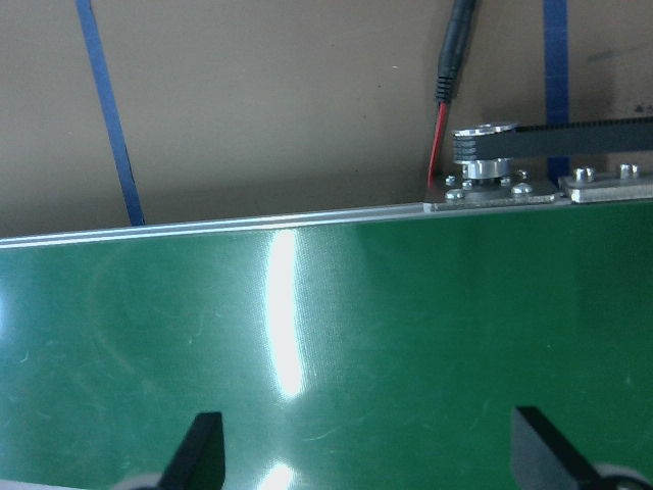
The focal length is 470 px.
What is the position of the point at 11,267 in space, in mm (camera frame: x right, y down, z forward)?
(-165, 13, 241)

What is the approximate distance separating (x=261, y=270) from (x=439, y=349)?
8.3cm

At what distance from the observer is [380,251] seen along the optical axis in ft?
0.626

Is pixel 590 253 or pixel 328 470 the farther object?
pixel 328 470

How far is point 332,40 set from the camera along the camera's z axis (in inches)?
9.36

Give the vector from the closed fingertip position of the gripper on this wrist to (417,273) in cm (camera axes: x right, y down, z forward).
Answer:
(2.3, -4.8, 3.0)

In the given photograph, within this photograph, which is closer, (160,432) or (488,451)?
(488,451)

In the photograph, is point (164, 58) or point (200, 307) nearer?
point (200, 307)

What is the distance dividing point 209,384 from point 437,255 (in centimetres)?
12.9

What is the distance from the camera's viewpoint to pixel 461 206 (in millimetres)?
180

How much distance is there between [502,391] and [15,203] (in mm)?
320

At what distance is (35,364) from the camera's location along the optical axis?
0.258 metres

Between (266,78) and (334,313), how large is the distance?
132 mm

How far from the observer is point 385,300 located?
19.7cm

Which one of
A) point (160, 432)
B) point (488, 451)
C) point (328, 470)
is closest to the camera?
point (488, 451)

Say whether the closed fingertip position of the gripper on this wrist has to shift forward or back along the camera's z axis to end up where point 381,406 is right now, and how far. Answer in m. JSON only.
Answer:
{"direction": "forward", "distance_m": 0.052}

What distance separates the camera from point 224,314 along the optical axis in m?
0.218

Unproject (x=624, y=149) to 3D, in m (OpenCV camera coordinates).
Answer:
(0.106, -0.034, 0.170)

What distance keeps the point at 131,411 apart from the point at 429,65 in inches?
9.25

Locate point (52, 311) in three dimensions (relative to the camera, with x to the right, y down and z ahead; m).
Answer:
(-0.145, 0.036, 0.243)

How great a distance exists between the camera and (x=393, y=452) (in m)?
0.217

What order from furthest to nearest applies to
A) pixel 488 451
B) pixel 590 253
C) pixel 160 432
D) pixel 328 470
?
1. pixel 160 432
2. pixel 328 470
3. pixel 488 451
4. pixel 590 253

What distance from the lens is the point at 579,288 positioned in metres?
0.176

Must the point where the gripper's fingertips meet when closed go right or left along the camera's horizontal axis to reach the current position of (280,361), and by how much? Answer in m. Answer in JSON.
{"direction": "left", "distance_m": 0.035}

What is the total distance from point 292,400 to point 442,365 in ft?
0.240

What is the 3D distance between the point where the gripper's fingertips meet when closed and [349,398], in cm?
5.6

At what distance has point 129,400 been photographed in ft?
0.814
